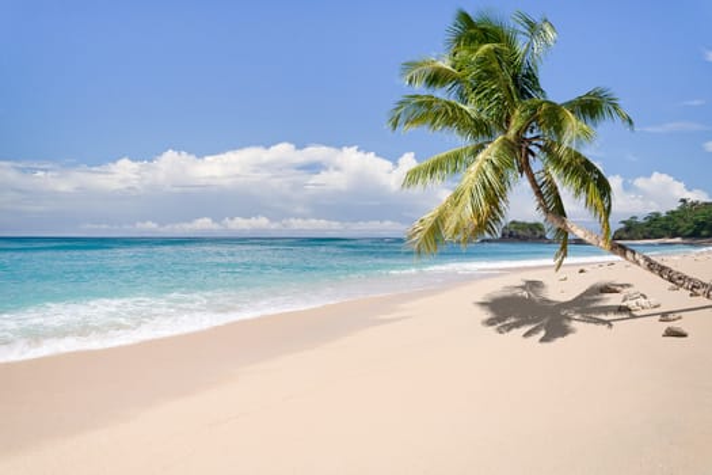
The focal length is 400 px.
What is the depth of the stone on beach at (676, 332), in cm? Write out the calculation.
Edges: (662, 333), (688, 334)
Physical size ≈ 38.9 cm
Apparent size = sqrt((688 - 662)^2 + (334 - 333)^2) = 26 px
Distance = focal length * physical size / apparent size = 400 * 38.9 / 26 = 598.5 cm
